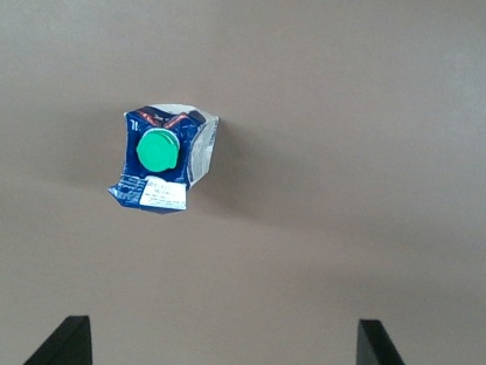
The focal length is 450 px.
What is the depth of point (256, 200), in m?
0.57
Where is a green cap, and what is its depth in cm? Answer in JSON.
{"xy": [159, 151], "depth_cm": 36.5}
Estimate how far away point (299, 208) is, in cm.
56.9
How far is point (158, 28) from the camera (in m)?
0.53
